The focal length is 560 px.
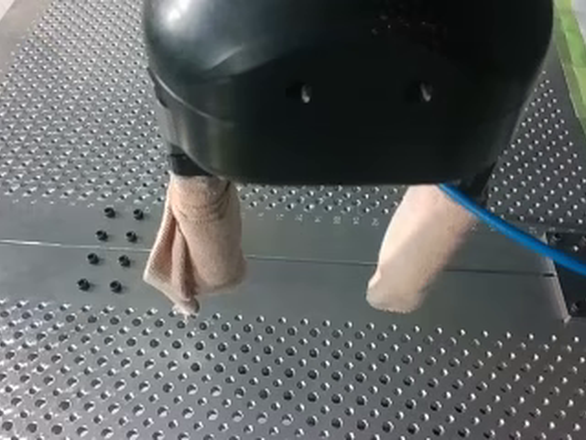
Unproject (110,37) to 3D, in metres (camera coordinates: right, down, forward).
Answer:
(-0.256, -0.255, 0.788)

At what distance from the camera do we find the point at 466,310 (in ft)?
1.674

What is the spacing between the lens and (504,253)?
0.555m

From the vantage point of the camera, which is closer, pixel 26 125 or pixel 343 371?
pixel 343 371

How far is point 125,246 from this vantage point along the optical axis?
0.550 m

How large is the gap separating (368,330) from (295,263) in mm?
98

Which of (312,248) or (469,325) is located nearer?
(469,325)

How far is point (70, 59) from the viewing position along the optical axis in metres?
0.751

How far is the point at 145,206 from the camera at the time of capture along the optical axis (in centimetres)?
58.7

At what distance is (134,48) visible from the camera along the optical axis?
2.531 feet

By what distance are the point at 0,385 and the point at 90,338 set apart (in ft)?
0.255

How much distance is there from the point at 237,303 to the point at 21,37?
21.27 inches

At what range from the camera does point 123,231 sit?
562 mm

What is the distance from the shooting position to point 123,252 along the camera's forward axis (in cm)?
54.5

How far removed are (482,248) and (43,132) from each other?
510 mm

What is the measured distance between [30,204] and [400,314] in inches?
15.59

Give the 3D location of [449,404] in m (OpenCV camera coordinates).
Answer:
(0.128, 0.150, 0.453)

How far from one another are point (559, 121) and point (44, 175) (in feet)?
1.984

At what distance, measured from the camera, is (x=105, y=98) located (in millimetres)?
701

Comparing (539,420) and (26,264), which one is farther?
(26,264)

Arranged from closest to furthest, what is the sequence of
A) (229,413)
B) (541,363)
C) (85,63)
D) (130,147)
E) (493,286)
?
(229,413)
(541,363)
(493,286)
(130,147)
(85,63)

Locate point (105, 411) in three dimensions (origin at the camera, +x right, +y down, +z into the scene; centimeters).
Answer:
(-15.1, 15.4, 44.2)

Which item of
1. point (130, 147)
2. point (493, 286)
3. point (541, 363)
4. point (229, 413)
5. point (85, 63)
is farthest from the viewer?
point (85, 63)
